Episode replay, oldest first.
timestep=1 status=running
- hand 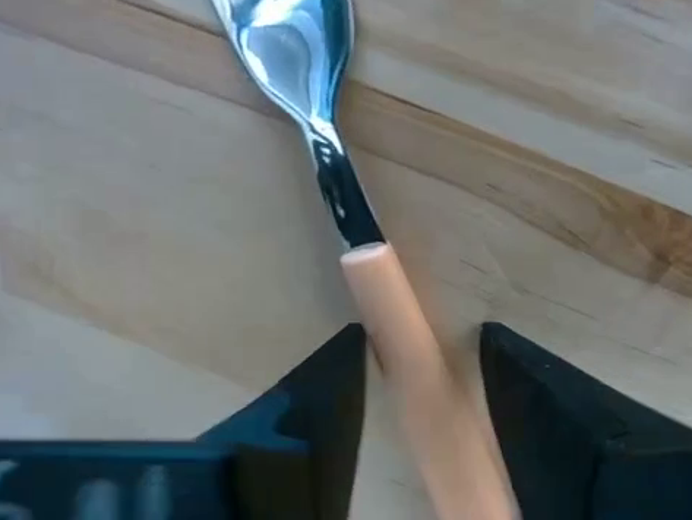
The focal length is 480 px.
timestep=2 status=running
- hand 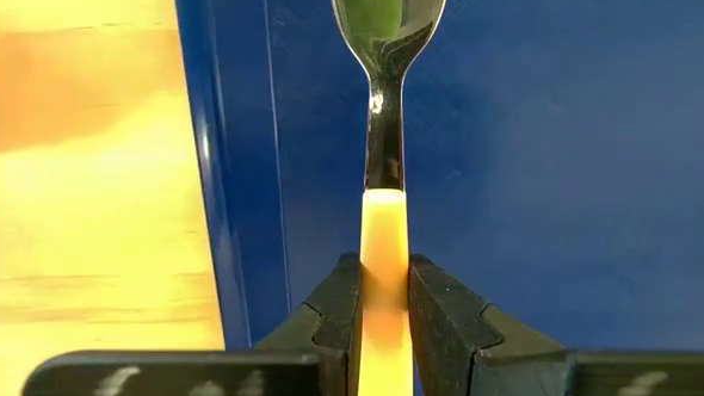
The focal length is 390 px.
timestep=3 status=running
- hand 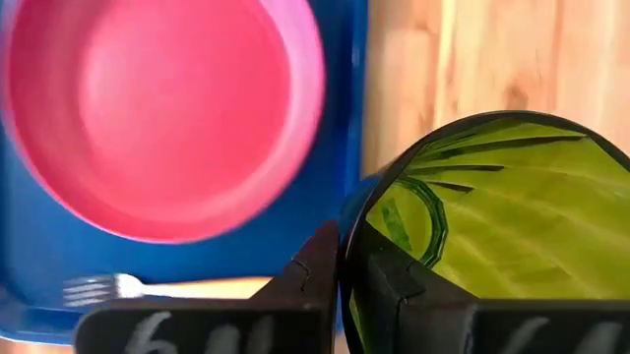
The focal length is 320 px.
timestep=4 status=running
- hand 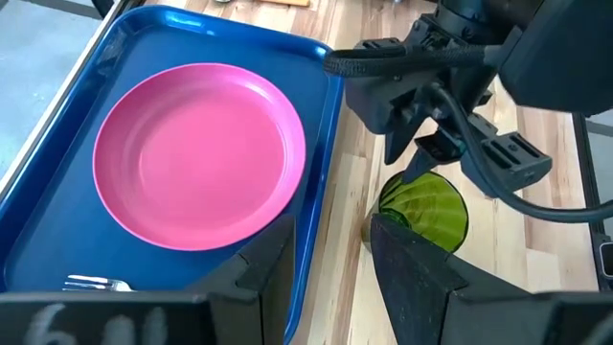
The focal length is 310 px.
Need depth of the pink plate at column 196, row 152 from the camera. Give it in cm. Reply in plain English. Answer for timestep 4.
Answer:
Close to 40.7 centimeters.
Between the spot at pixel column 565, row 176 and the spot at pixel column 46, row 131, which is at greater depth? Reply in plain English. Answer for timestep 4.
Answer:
the spot at pixel column 565, row 176
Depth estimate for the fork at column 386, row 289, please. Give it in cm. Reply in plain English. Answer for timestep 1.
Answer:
I'd say 9.7 centimeters.
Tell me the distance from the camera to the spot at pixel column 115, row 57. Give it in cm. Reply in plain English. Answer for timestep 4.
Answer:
About 45.4 centimeters from the camera.
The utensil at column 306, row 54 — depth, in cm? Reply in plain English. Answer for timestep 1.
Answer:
That's 8.3 centimeters.
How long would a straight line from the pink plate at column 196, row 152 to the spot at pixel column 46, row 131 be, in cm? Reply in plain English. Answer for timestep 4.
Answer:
Straight line: 18.6 centimeters.
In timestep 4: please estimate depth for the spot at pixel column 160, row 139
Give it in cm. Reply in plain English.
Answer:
40.8 centimeters from the camera.
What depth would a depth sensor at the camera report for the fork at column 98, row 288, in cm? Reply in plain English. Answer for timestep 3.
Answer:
Close to 29.0 centimeters.
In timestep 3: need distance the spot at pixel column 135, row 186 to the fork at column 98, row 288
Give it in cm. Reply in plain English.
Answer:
Roughly 10.8 centimeters.
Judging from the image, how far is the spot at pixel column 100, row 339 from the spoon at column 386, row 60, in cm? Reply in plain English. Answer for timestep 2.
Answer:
I get 16.7 centimeters.
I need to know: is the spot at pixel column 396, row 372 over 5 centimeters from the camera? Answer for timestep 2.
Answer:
yes
